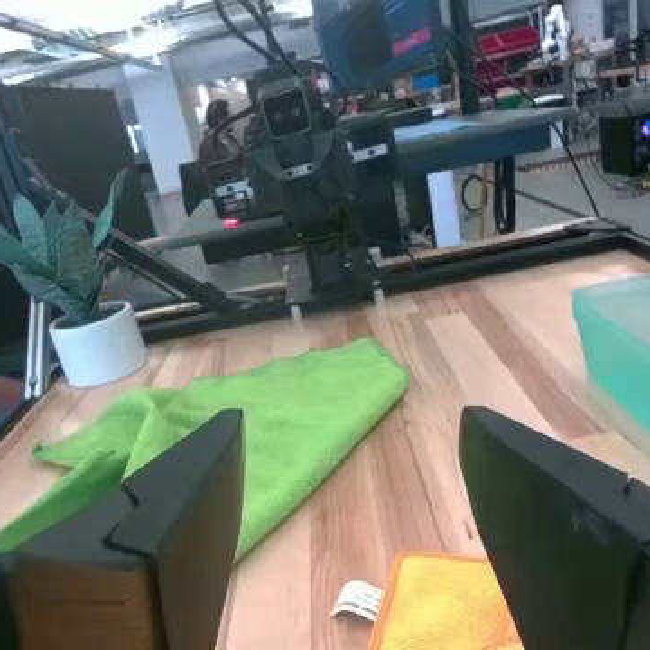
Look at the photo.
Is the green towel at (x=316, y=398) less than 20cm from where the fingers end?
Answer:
no
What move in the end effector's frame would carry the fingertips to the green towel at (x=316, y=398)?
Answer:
right: 0.7cm, down: 18.4cm and forward: 37.0cm
